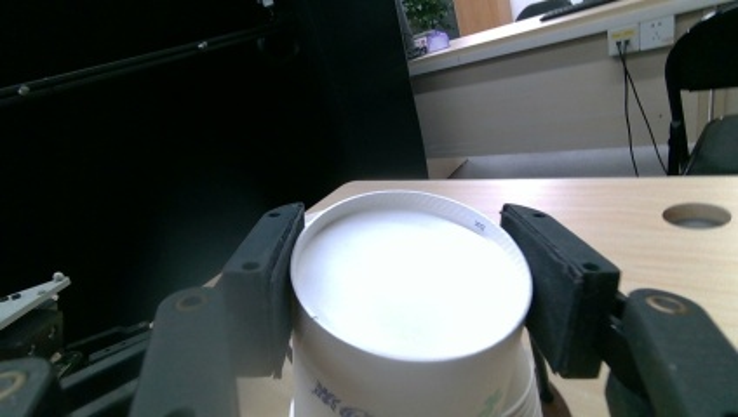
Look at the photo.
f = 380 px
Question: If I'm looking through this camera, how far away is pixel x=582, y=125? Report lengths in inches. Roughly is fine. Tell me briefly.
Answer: Pixel x=582, y=125 sits 56in from the camera.

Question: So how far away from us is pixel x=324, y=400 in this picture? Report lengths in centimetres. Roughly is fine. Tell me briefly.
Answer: Measured from the camera, pixel x=324, y=400 is 8cm away.

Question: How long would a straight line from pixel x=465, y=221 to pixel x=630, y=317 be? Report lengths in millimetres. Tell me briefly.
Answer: The Euclidean distance from pixel x=465, y=221 to pixel x=630, y=317 measures 41mm.

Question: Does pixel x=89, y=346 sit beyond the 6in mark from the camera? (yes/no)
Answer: yes

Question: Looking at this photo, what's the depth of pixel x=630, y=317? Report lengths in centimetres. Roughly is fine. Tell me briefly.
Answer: From the lens, pixel x=630, y=317 is about 6cm away.

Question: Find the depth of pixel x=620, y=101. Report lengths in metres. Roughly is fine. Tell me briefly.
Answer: In camera coordinates, pixel x=620, y=101 has a depth of 1.30m.

